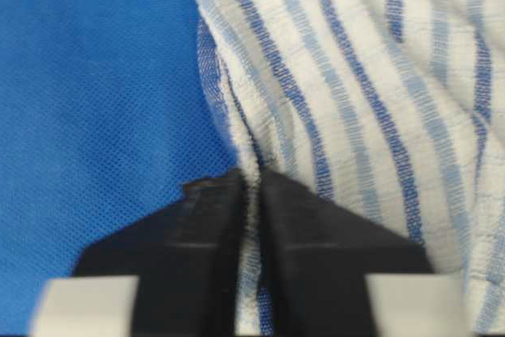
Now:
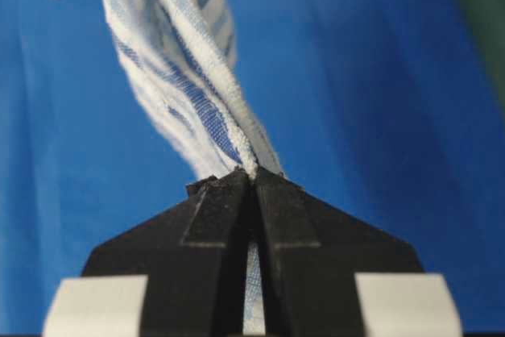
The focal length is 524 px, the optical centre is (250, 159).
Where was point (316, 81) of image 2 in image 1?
out of view
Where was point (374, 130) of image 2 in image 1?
out of view
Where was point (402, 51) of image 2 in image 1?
out of view
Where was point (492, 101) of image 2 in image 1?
out of view
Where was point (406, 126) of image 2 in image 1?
out of view
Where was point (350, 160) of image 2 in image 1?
out of view
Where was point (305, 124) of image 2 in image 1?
out of view
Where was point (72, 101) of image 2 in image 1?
out of view
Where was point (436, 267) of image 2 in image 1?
out of view
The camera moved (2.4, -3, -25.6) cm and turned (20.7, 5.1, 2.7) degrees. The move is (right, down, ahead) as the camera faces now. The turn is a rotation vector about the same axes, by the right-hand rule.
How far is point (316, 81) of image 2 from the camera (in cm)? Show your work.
Same point in image 1: out of view, so can't triangulate
Depth ≈ 48.3 cm
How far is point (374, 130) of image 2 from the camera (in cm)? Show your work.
Same point in image 1: out of view, so can't triangulate
Depth ≈ 46.9 cm
